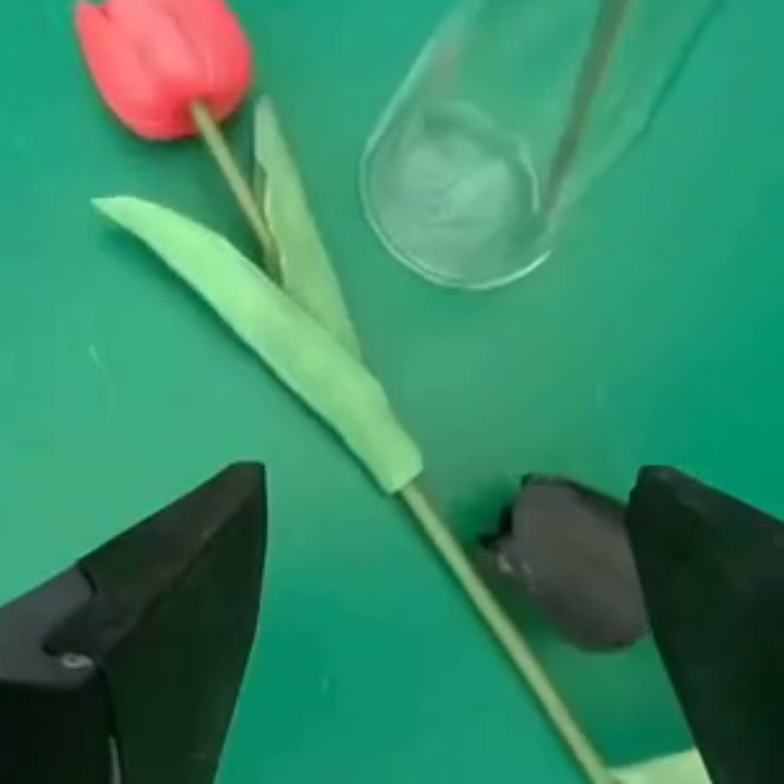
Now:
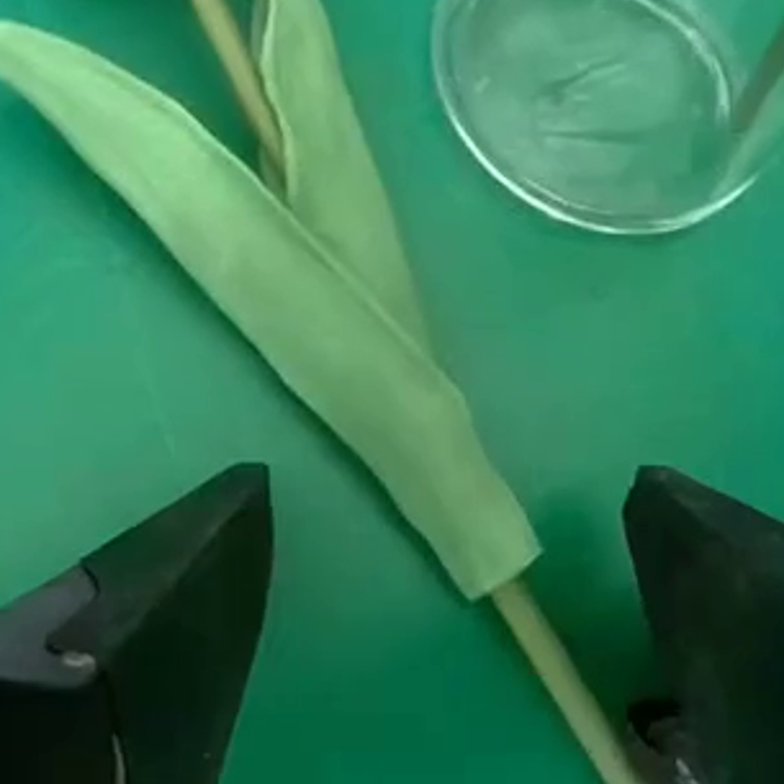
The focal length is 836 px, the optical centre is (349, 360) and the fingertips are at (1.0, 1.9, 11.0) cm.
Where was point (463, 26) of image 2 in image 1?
[378, 161]
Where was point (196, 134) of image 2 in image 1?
[226, 249]
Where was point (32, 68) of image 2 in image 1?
[143, 222]
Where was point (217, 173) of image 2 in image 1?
[239, 270]
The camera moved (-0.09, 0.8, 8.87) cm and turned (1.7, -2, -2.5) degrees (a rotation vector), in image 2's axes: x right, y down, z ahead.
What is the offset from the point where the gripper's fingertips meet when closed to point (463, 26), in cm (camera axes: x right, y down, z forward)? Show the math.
Match in image 1: (378, 161)
Lens distortion: small
Corrected for the turn = (378, 161) rotated by (-1.7, 2, 2.5) degrees = (415, 189)
Shift in y = 189 - 26 = 163 px
Pixels from centre = 189 - 360 = -171 px
Depth = (focal length * move down - pixels from centre * move ahead) / shift = (836 * 0.8 - (-171) * 8.87) / 163 = (668.8 - (-1516.77)) / 163 = 2185.57 / 163 = 13.4 cm
Right of the camera = (x - centre x) * depth / focal length = (463 - 349) * 13.4 / 836 = 1.8 cm
Down from the camera = (y - centre y) * depth / focal length = (26 - 360) * 13.4 / 836 = -5.4 cm
From the fingertips = (right, down, depth) - fingertips = (1.8, -5.4, 13.4) - (1.0, 1.9, 11.0) = (0.8, -7.3, 2.4) cm
If I closed now, would that point be between the fingertips? no
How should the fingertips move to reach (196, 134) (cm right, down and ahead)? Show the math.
Match in image 1: (226, 249)
Lens distortion: small
Corrected for the turn = (226, 249) rotated by (-1.7, 2, 2.5) degrees = (260, 270)
Shift in y = 270 - 134 = 136 px
Pixels from centre = 270 - 360 = -90 px
Depth = (focal length * move down - pixels from centre * move ahead) / shift = (836 * 0.8 - (-90) * 8.87) / 136 = (668.8 - (-798.3)) / 136 = 1467.1 / 136 = 10.8 cm
Right of the camera = (x - centre x) * depth / focal length = (196 - 349) * 10.8 / 836 = -2.0 cm
Down from the camera = (y - centre y) * depth / focal length = (134 - 360) * 10.8 / 836 = -2.9 cm
From the fingertips = (right, down, depth) - fingertips = (-2.0, -2.9, 10.8) - (1.0, 1.9, 11.0) = (-3.0, -4.8, -0.2) cm
If I closed now, would that point be between the fingertips? no
